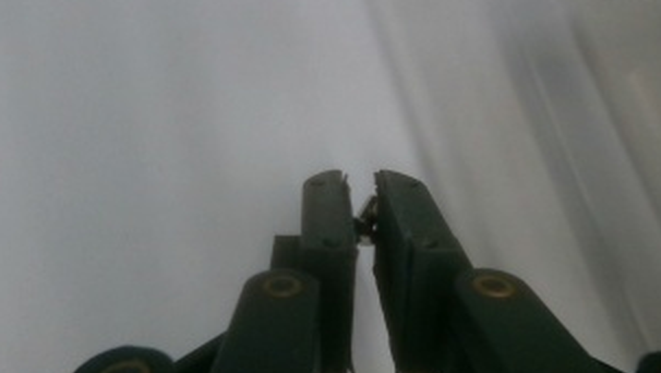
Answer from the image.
Prompt: Compared with the surface at (350, 107), is the surface at (557, 352) farther from the camera? (yes/no)
Response: no

Prompt: closest to cam between the surface at (391, 310) and the surface at (269, 184)?
Response: surface at (391, 310)

Prompt: From where this photo was taken, how far away is the surface at (465, 149) (centimetres)? No need to be exact. Number only.
Response: 14

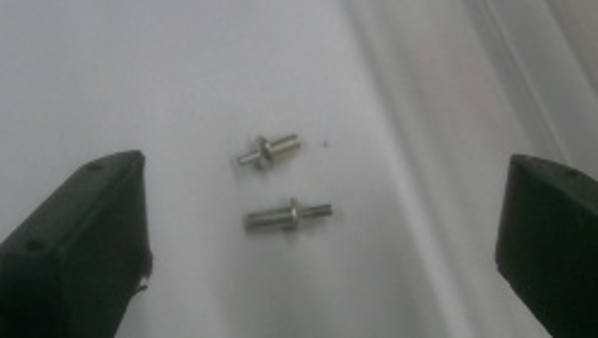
Prompt: Compared with the surface at (420, 8), is the surface at (48, 272) farther from the camera? (yes/no)
Response: no

Prompt: closest to cam between the surface at (27, 284) and the surface at (153, 77)?
Response: surface at (27, 284)

Prompt: From where this photo was taken, how far away is the surface at (113, 191) (centimetres)? No need to be exact. Number only.
Response: 8

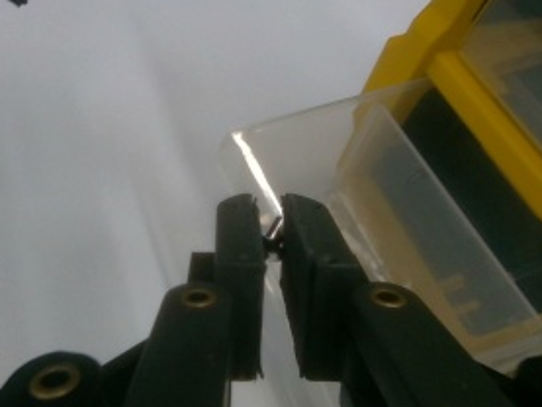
Prompt: Compared with the surface at (188, 110), is the surface at (249, 188) farther from the camera? (yes/no)
Response: no

Prompt: closest to cam between the surface at (245, 59) and the surface at (437, 40)?
Response: surface at (437, 40)

Prompt: From where this photo was taken, how far away is the surface at (65, 102) (centimetres)? No need to be exact. Number only.
Response: 29

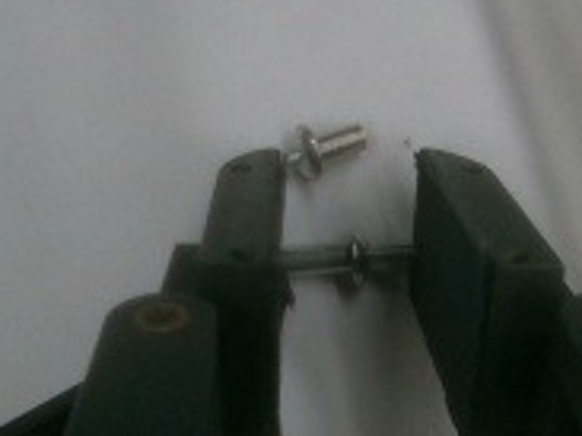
Prompt: Compared with the surface at (485, 402), is the surface at (370, 361) farther from the camera? (yes/no)
Response: yes

Prompt: closest to cam between the surface at (30, 87) and the surface at (491, 218)?
Response: surface at (491, 218)

Prompt: From where this photo was taken, how far away is the surface at (252, 198) (centimetres)? No need to be exact. Number only.
Response: 8

